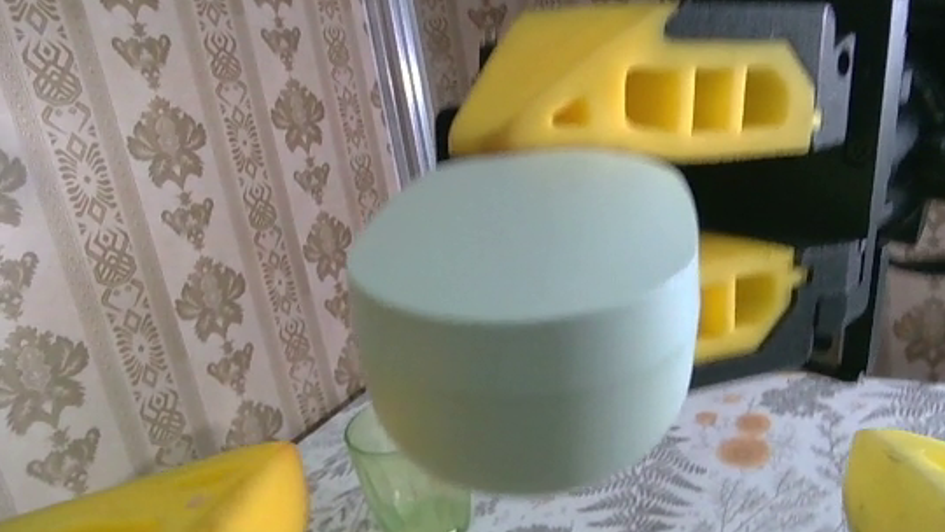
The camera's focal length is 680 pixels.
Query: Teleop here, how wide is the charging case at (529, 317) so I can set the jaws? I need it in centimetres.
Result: 3.7 cm.
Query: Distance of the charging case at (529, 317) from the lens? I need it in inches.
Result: 2.6 in.
